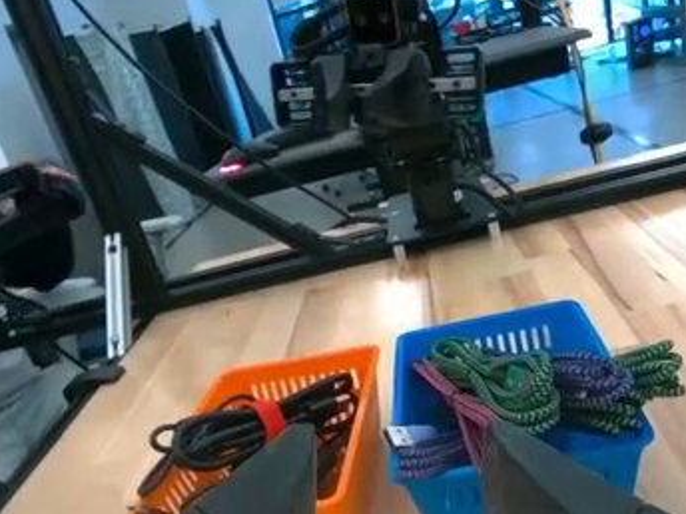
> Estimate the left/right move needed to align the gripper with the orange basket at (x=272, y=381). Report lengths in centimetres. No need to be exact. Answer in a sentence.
Taken left-right from the claw, the orange basket at (x=272, y=381) is located 6 centimetres left.
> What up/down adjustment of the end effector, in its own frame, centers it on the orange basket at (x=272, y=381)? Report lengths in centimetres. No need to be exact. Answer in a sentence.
For the arm to point straight at the orange basket at (x=272, y=381), its up/down shift in the tool frame is 12 centimetres down.
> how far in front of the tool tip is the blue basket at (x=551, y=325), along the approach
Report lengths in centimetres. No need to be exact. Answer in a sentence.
Looking down the gripper's axis, the fingertips are behind the blue basket at (x=551, y=325) by 28 centimetres.
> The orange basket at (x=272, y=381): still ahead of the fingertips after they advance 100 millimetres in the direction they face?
Yes.
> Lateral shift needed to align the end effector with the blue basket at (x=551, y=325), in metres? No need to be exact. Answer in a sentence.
Laterally, the blue basket at (x=551, y=325) lies away from the gripper tips by 0.12 metres right.
